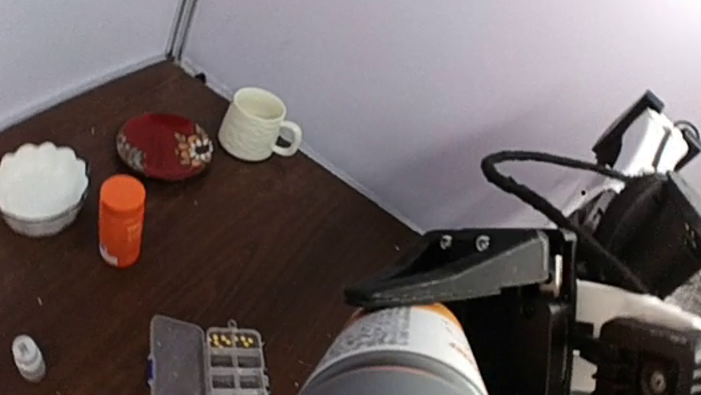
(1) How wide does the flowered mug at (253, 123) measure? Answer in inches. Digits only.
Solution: 5.2
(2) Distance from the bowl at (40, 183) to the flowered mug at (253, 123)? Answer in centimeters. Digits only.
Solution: 33.3
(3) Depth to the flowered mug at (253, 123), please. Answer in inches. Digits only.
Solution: 26.2
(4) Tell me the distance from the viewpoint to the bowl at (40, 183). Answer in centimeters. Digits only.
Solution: 47.7
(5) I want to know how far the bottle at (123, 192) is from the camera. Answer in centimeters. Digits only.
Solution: 43.1
